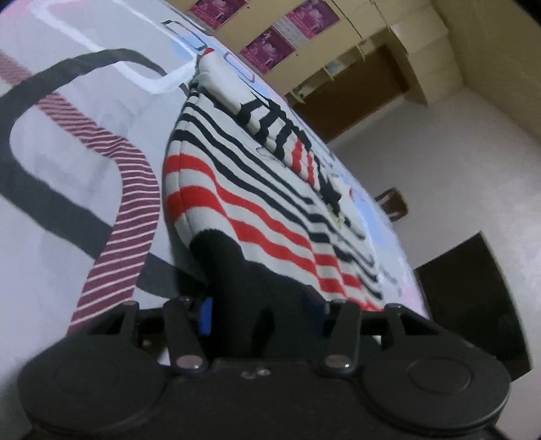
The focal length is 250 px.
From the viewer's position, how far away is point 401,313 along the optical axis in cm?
8.5

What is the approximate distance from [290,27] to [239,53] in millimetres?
605

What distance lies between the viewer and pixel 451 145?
216.4 centimetres

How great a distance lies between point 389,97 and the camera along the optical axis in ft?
9.708

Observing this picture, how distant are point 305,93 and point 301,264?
10.753 ft

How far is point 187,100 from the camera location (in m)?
0.248

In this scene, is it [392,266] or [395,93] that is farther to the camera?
[395,93]

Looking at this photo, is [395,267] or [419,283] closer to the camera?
[395,267]

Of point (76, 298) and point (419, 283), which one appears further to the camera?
point (419, 283)

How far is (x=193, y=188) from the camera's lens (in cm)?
16.0

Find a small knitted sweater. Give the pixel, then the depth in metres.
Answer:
(256, 189), 0.257 metres

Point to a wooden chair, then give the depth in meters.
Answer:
[392, 202], 2.468 meters

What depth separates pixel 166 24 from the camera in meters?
0.338

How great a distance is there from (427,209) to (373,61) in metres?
2.041

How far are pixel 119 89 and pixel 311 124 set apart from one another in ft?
11.512

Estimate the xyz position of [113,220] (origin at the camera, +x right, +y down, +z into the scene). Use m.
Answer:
(-0.084, -0.006, 0.120)

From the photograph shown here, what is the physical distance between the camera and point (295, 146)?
421 millimetres

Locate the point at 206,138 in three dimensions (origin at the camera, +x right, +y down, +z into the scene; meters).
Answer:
(-0.057, -0.089, 0.229)

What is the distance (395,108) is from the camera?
3.009 meters

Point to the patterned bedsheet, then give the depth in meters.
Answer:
(68,189), 0.104 meters
